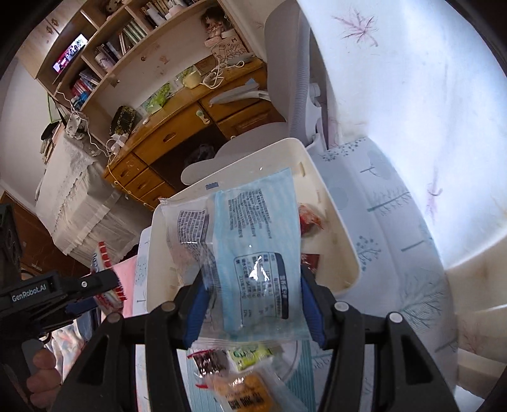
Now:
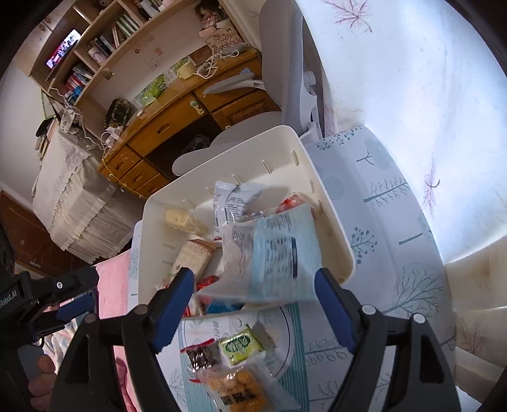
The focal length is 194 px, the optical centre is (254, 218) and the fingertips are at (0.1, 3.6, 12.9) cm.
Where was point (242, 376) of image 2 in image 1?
[250, 380]
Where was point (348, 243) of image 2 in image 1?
[354, 251]
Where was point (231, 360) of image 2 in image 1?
[239, 365]
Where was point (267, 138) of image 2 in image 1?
[275, 150]
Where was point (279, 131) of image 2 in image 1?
[287, 143]
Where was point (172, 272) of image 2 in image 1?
[180, 280]
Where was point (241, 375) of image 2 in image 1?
[249, 379]
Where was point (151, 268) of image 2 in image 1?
[159, 274]
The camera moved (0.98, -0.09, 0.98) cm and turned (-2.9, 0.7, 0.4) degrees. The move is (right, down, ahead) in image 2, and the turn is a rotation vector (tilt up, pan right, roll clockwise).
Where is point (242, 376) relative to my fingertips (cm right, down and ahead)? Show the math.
Match in image 1: (250, 380)
Lens distortion: too large to triangulate
Depth ≈ 18.5 cm
Right of the camera ≈ -1.5 cm
Down from the camera ≈ 20.0 cm
Offset = (right, down, depth) - fingertips = (-1.5, 20.0, 18.5) - (0.1, 3.6, 12.9) = (-1.6, 16.4, 5.6) cm
Between the fingers? no
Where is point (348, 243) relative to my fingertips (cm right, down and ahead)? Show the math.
Match in image 1: (354, 251)
Lens distortion: too large to triangulate
Depth ≈ 16.5 cm
Right of the camera ≈ 8.8 cm
Down from the camera ≈ 2.4 cm
Offset = (right, down, depth) - fingertips = (8.8, 2.4, 16.5) - (0.1, 3.6, 12.9) = (8.7, -1.2, 3.6) cm
Between the fingers? no
